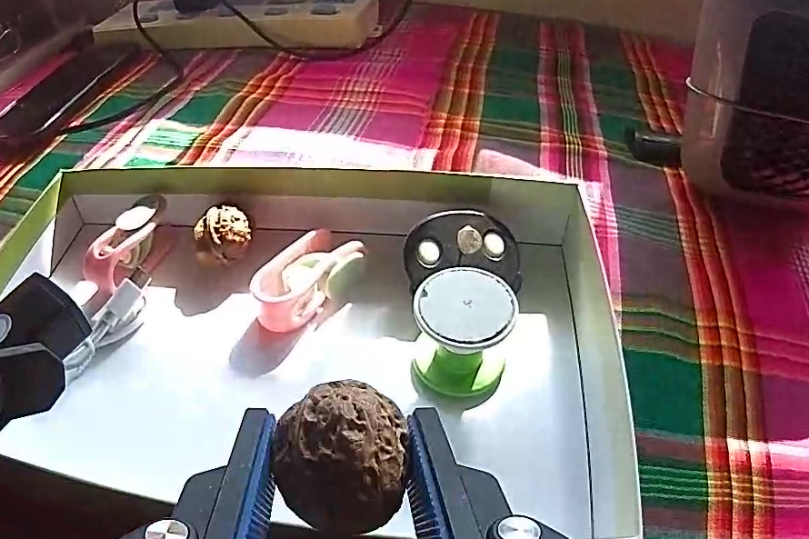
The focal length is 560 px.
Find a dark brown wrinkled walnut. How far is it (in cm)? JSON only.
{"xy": [340, 470], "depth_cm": 9.9}
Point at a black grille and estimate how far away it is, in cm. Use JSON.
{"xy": [800, 121], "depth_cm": 19.6}
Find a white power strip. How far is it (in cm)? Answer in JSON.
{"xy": [325, 18], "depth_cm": 39.2}
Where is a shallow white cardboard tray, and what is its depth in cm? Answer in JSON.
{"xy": [158, 404], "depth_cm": 19.7}
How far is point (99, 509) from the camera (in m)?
0.15
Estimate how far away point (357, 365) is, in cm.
20.2
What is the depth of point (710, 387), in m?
0.18
